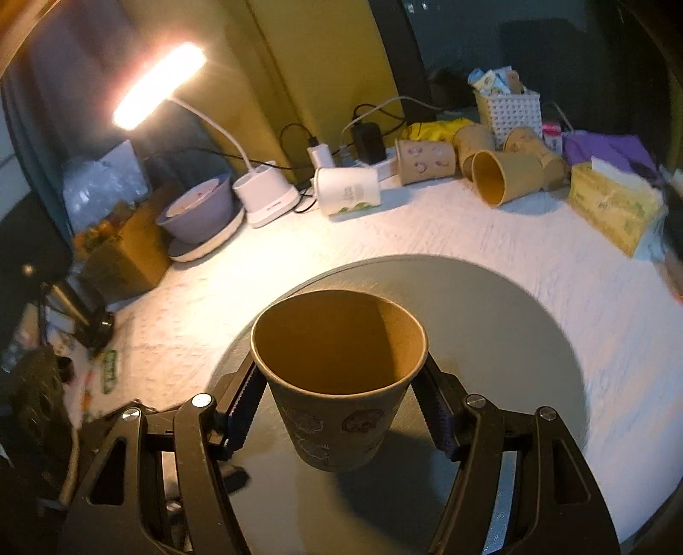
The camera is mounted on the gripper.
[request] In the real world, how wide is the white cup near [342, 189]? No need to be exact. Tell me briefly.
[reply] About 8 centimetres across.
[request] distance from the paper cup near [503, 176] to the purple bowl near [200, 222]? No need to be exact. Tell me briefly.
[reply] Best guess: 45 centimetres.
